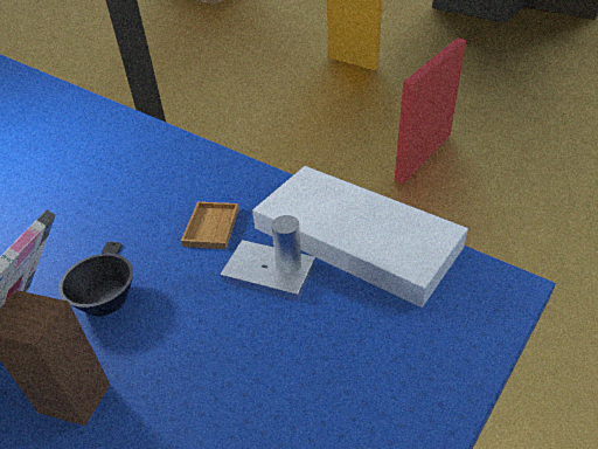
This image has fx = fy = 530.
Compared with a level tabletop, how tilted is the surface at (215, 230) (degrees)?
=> 0
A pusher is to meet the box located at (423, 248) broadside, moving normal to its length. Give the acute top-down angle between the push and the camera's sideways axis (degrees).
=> 52
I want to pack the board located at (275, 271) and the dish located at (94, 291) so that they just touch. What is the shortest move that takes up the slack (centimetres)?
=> 9.9
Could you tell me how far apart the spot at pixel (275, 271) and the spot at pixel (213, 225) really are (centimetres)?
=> 13.2
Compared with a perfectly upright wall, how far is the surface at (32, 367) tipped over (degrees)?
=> 0
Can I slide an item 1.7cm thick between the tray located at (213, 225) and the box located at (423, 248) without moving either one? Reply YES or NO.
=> YES
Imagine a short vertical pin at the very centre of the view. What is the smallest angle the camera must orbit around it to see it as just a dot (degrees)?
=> 49
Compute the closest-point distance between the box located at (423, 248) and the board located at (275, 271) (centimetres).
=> 0.9
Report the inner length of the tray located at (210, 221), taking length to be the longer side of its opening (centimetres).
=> 7.4
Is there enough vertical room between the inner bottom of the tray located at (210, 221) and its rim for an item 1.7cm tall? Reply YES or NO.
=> NO
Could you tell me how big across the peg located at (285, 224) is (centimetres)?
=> 3.1
